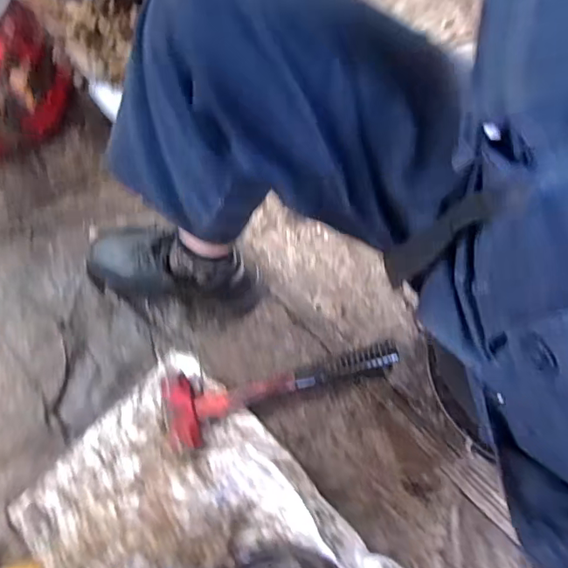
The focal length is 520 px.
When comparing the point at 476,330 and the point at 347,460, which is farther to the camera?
the point at 347,460

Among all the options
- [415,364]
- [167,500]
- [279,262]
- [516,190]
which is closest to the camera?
[516,190]

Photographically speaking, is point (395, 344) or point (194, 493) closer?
point (194, 493)

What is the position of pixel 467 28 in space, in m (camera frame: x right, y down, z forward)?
(0.321, -0.448, 0.906)

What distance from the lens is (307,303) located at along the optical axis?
770 millimetres

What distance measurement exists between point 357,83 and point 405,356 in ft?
1.450

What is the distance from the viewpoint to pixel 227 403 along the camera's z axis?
2.327 feet

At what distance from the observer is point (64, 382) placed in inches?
29.23

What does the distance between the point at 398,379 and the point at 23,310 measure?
56.9cm

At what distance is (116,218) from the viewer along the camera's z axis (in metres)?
0.819

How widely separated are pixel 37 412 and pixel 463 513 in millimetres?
594

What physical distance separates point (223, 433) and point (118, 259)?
29.8cm

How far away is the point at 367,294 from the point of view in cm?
76.7

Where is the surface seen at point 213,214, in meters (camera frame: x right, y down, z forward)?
(-0.072, -0.071, 0.535)

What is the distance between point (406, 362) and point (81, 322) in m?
0.467

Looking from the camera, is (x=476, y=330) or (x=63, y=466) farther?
(x=63, y=466)

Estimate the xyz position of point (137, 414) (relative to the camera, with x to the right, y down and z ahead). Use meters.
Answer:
(-0.200, 0.179, 0.714)

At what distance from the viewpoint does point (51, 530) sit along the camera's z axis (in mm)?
649

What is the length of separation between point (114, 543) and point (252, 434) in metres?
0.209

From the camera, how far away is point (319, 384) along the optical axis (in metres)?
0.718

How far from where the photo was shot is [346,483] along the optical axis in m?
0.686

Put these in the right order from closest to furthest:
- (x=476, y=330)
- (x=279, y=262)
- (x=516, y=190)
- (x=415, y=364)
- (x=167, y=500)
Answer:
(x=516, y=190) < (x=476, y=330) < (x=167, y=500) < (x=415, y=364) < (x=279, y=262)

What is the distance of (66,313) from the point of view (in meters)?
0.788
